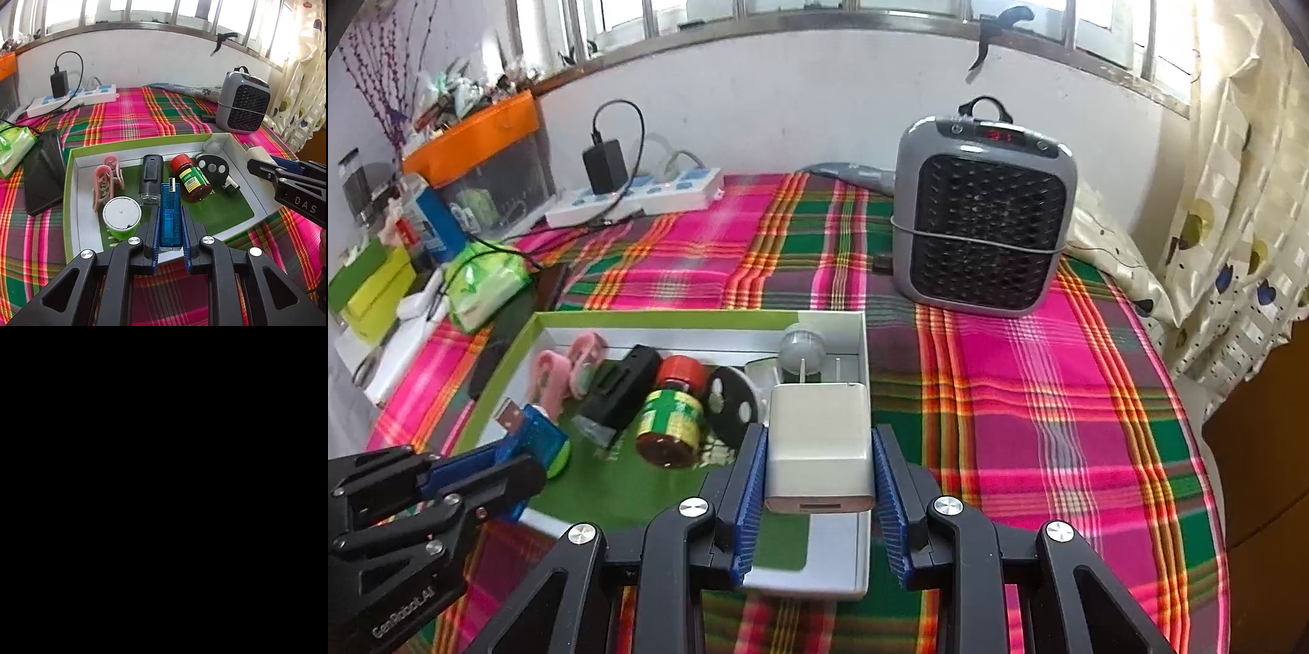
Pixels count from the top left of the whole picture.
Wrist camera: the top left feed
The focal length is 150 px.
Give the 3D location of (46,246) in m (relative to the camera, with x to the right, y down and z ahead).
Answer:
(-0.128, 0.087, 0.114)

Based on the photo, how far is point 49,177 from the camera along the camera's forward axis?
0.165 meters

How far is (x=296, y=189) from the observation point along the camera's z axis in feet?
0.259

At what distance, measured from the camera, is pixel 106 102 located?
1.127ft

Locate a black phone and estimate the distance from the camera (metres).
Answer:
(42, 171), 0.171 metres

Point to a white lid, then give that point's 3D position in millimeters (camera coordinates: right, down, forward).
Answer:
(122, 218), at (-35, 46, 121)

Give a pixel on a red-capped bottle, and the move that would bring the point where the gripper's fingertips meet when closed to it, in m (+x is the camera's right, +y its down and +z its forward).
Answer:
(192, 179), offset (0.027, -0.023, 0.036)

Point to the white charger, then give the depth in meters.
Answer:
[256,154], 0.159 meters

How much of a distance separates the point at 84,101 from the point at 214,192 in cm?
34.7

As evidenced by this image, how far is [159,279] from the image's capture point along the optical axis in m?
0.115

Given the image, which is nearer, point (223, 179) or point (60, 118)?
point (223, 179)

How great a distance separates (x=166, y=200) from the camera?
11.7 centimetres

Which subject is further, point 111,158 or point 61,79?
point 61,79

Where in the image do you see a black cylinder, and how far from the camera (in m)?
[150, 178], 0.168 m

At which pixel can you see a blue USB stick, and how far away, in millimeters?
(170, 213), 109 millimeters

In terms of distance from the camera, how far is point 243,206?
0.181 meters

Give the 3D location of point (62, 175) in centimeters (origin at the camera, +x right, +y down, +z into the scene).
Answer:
(-13.1, 1.4, 17.2)

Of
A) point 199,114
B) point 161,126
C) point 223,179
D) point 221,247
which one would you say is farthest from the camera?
point 199,114

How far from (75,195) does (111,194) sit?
5.1 cm

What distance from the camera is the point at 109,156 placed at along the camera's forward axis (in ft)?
0.622

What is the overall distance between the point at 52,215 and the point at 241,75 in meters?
0.362

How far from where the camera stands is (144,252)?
0.232ft

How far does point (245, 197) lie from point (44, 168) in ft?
0.948
